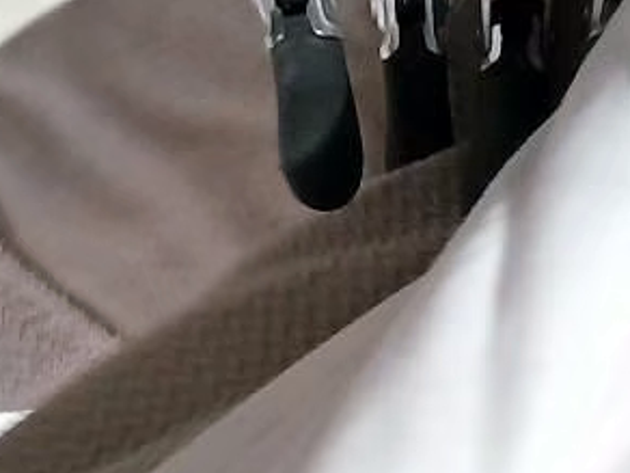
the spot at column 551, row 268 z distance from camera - 8.4 centimeters
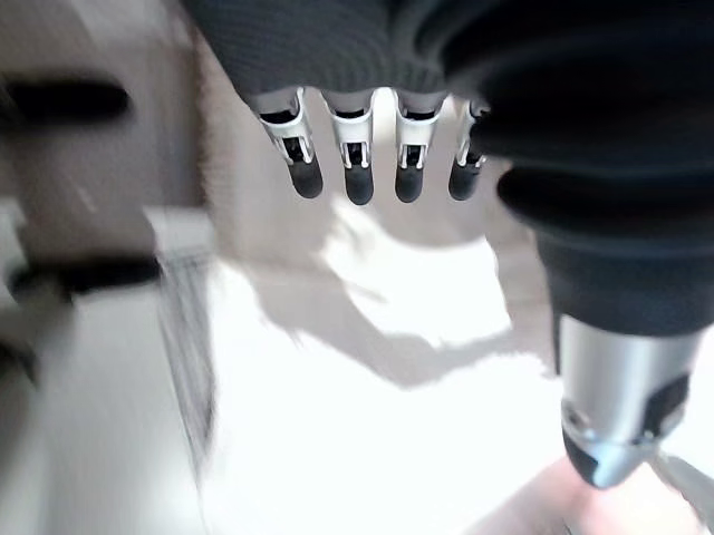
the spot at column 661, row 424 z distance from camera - 9.6 centimeters
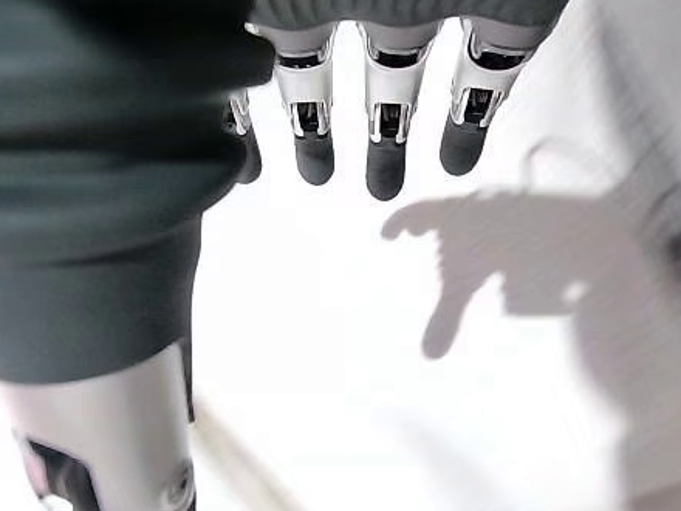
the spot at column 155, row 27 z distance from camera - 5.1 centimeters
